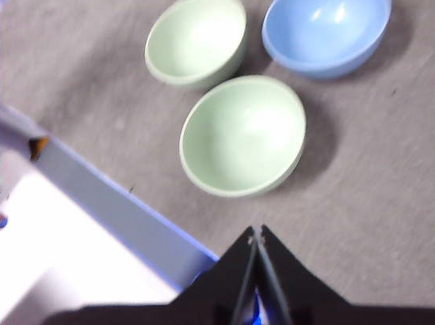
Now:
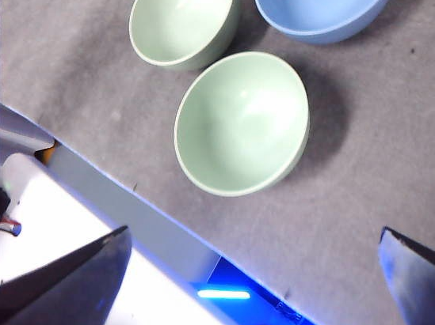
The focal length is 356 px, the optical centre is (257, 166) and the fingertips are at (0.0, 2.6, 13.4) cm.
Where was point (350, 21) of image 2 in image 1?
[345, 60]
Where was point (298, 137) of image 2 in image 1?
[293, 153]
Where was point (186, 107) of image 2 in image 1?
[192, 119]
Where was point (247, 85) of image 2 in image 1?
[250, 105]
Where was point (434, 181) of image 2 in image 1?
[409, 199]
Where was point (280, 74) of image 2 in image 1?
[280, 98]
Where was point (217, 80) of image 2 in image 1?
[223, 98]
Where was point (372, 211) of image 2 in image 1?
[353, 222]
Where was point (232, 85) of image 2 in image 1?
[236, 104]
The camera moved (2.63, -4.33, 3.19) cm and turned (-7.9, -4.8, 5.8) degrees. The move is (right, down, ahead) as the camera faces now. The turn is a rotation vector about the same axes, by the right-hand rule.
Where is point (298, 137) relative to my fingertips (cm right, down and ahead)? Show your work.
Match in image 1: (293, 153)
Lens distortion: small
With the camera's turn undone = (293, 153) rotated by (7.9, 4.8, -5.8) degrees = (320, 98)
Shift in y = 98 - 137 = -39 px
Pixels from centre = 98 - 166 = -68 px
Depth = (focal length * move down - pixels from centre * move ahead) / shift = (356 * (-4.33) - (-68) * 3.19) / (-39) = (-1541.48 - (-216.92)) / (-39) = -1324.56 / (-39) = 34.0 cm
Right of the camera = (x - centre x) * depth / focal length = (298 - 257) * 34.0 / 356 = 3.9 cm
Down from the camera = (y - centre y) * depth / focal length = (137 - 166) * 34.0 / 356 = -2.8 cm
From the fingertips = (right, down, depth) - fingertips = (3.9, -2.8, 34.0) - (0.0, 2.6, 13.4) = (3.9, -5.4, 20.6) cm
Would closing now pinch that exact spot? no
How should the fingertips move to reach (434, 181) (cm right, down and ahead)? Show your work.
Match in image 1: (409, 199)
Lens distortion: small
With the camera's turn undone = (409, 199) rotated by (7.9, 4.8, -5.8) degrees = (446, 132)
Shift in y = 132 - 181 = -49 px
Pixels from centre = 132 - 166 = -34 px
Depth = (focal length * move down - pixels from centre * move ahead) / shift = (356 * (-4.33) - (-34) * 3.19) / (-49) = (-1541.48 - (-108.46)) / (-49) = -1433.02 / (-49) = 29.2 cm
Right of the camera = (x - centre x) * depth / focal length = (434 - 257) * 29.2 / 356 = 14.5 cm
Down from the camera = (y - centre y) * depth / focal length = (181 - 166) * 29.2 / 356 = 1.2 cm
From the fingertips = (right, down, depth) - fingertips = (14.5, 1.2, 29.2) - (0.0, 2.6, 13.4) = (14.5, -1.4, 15.8) cm
Would closing now pinch that exact spot? no
